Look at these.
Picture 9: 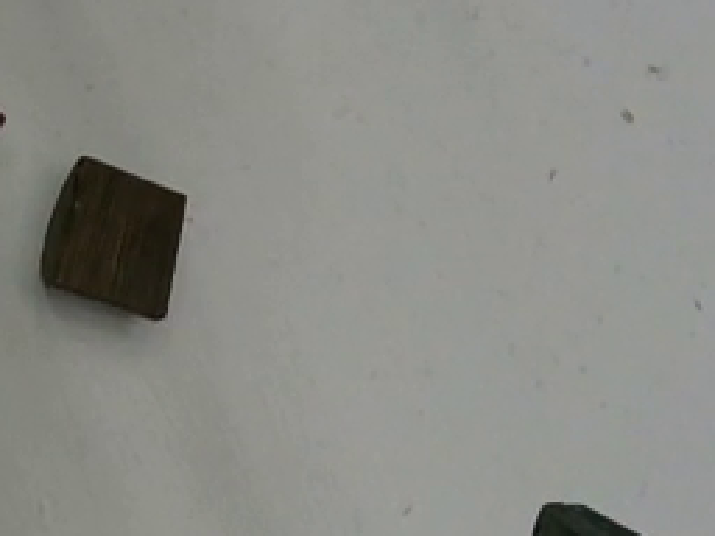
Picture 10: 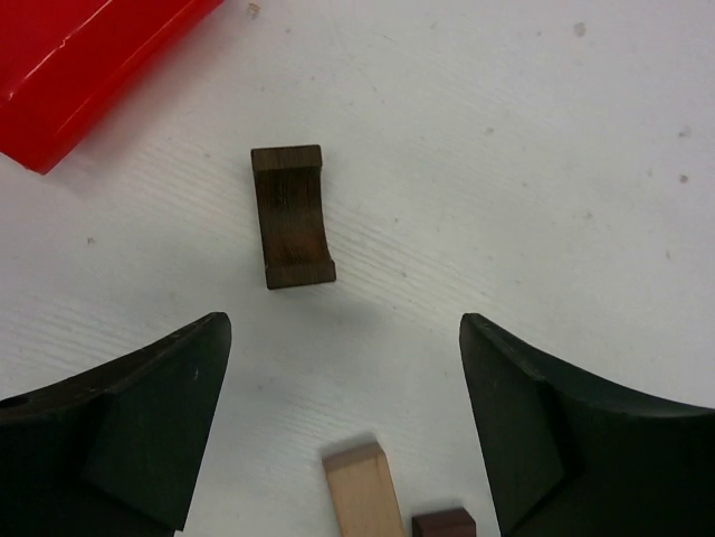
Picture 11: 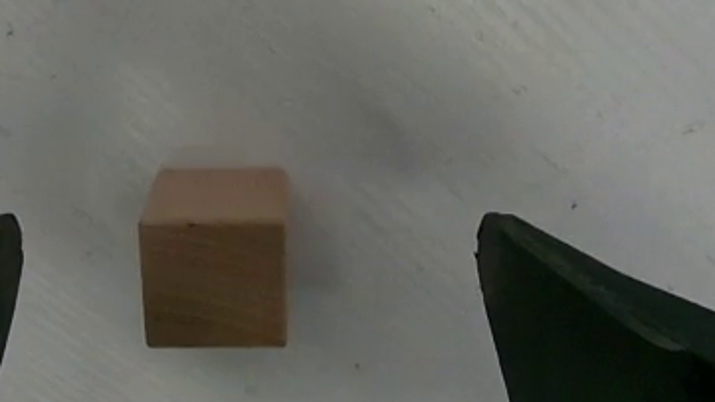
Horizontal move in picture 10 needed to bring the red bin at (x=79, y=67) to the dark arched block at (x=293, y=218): right.
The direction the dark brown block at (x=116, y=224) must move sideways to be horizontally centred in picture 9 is right.
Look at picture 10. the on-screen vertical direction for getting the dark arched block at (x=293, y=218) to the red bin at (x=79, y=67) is up
